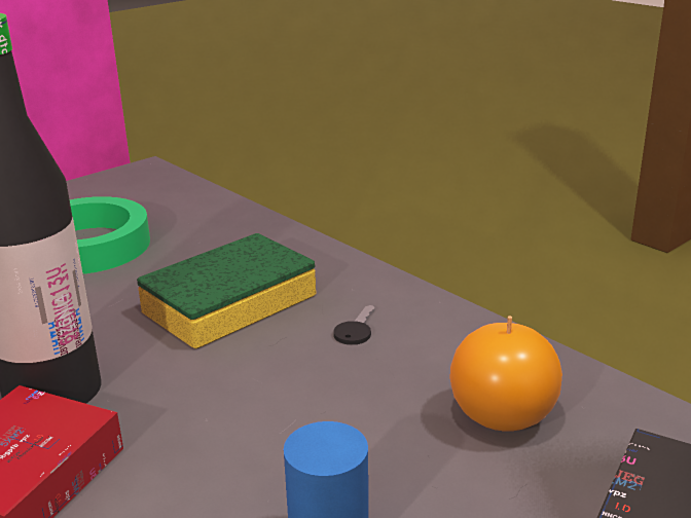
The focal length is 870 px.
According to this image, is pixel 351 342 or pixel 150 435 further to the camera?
pixel 351 342

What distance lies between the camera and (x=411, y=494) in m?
0.457

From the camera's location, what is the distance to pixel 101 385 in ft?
1.812

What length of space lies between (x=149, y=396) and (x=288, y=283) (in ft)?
0.445

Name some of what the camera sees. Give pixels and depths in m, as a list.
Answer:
- box [14, 459]: 0.448 m
- bottle [17, 224]: 0.468 m
- sponge [226, 289]: 0.602 m
- key [355, 329]: 0.601 m

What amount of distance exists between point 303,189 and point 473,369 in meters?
2.152

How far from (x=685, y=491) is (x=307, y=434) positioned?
0.557ft

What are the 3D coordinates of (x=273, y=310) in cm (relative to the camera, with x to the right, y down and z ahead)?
(-5.2, 3.7, 62.4)

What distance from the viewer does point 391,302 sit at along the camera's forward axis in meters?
0.640

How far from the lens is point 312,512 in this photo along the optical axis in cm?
39.6

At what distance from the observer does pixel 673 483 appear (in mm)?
323

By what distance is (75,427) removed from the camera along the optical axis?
471 millimetres

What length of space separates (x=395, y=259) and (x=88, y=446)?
68.34 inches

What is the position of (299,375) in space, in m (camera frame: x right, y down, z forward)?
(-0.029, 0.075, 0.558)

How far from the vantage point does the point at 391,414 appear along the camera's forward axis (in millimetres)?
519

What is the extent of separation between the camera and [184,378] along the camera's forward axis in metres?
0.558
